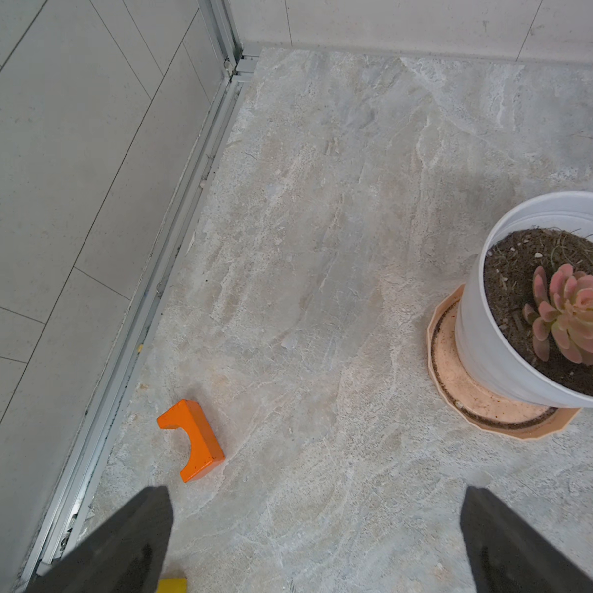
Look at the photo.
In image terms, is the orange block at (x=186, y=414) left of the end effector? Yes
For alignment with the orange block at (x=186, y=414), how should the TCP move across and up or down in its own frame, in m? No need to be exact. 0.11 m to the left, then 0.12 m down
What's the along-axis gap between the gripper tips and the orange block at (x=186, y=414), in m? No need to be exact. 0.16 m
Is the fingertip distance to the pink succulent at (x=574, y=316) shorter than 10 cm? No
